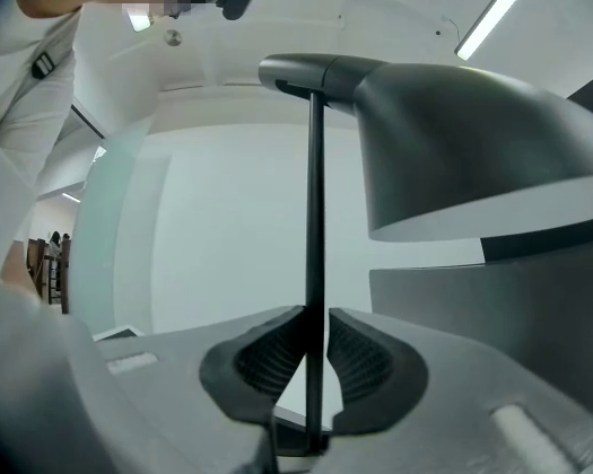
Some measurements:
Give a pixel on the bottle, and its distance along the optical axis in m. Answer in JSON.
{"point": null, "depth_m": null}
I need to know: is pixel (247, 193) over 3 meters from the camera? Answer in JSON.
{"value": false}
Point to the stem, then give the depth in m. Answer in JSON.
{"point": [315, 211], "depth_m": 0.11}
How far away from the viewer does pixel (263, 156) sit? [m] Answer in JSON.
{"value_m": 1.51}
